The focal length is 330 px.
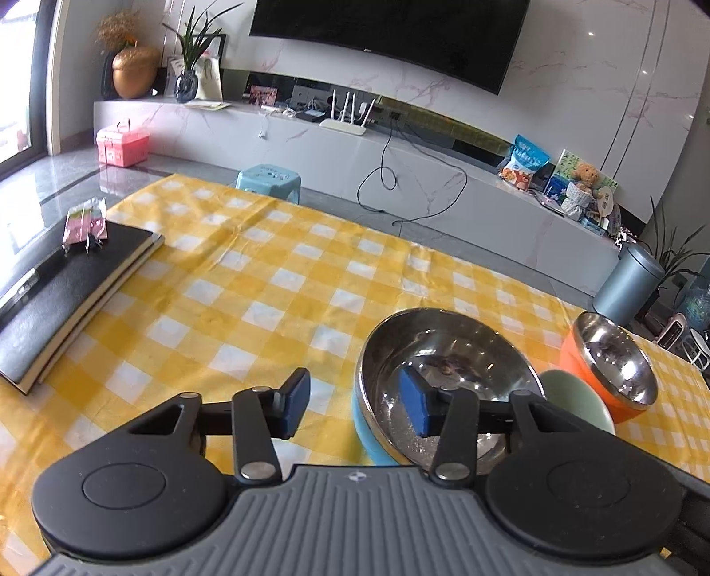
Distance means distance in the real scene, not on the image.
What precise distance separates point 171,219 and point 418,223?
1223 mm

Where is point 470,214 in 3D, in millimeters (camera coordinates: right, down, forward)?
(504, -356, 1365)

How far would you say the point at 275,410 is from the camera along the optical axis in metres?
0.095

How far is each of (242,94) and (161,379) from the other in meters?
1.789

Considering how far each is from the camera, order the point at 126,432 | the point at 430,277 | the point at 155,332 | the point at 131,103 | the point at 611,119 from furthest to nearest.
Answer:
the point at 131,103 > the point at 611,119 > the point at 430,277 > the point at 155,332 > the point at 126,432

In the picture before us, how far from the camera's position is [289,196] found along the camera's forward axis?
45.80 inches

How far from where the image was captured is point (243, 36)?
124.5 centimetres

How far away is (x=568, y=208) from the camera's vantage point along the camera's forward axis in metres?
1.335

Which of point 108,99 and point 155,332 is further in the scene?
point 108,99

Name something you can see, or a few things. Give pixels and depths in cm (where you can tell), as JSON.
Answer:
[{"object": "pink packet", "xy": [86, 225], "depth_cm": 25.4}, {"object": "blue stool", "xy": [268, 179], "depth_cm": 110.3}, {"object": "pale green bowl", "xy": [576, 399], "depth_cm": 22.8}, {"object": "black notebook", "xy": [66, 292]}, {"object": "yellow checked tablecloth", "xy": [248, 284], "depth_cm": 29.9}, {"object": "grey bin", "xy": [630, 284], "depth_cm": 114.5}]

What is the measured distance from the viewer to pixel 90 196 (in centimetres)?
107.5

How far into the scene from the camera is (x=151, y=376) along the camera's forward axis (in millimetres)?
199

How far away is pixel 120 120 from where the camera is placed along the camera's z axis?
1.357 m

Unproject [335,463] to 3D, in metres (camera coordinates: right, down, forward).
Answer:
(-0.013, 0.107, 0.192)

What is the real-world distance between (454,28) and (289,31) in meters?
0.740

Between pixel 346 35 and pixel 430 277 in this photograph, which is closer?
pixel 430 277

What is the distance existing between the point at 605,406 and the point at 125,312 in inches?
16.36

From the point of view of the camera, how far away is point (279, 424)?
9.4 centimetres
